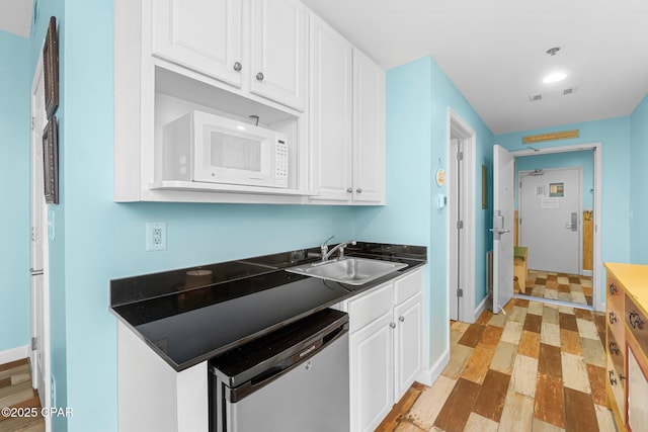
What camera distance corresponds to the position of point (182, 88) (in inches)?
51.8

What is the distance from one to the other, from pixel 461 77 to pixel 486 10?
0.86 metres

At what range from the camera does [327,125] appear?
1822 mm

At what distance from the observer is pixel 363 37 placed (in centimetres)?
198

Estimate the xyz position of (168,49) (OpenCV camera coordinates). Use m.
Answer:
(-0.58, -0.63, 1.10)

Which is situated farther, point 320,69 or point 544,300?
point 544,300

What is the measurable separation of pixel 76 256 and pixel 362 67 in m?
2.02

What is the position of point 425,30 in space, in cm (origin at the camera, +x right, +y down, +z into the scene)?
(66, -120, 190)

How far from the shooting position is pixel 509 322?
10.8 ft

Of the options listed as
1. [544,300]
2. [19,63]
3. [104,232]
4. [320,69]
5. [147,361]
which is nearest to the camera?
[147,361]

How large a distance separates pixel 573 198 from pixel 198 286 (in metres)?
6.28

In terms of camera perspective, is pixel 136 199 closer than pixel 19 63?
Yes

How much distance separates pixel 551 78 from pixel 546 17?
1.03 metres

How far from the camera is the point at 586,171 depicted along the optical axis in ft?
16.4

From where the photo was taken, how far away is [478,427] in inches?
68.3

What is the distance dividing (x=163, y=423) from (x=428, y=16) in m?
2.32

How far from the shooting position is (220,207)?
1.62 m

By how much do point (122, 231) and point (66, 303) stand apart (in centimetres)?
32

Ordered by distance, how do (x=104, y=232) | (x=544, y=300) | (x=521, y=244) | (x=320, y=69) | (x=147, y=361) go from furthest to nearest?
(x=521, y=244) → (x=544, y=300) → (x=320, y=69) → (x=104, y=232) → (x=147, y=361)

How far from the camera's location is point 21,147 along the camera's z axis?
229cm

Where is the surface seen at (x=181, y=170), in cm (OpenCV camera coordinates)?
(-58, -19, 119)

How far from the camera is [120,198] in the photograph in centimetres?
118

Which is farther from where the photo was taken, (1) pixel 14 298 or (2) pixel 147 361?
(1) pixel 14 298
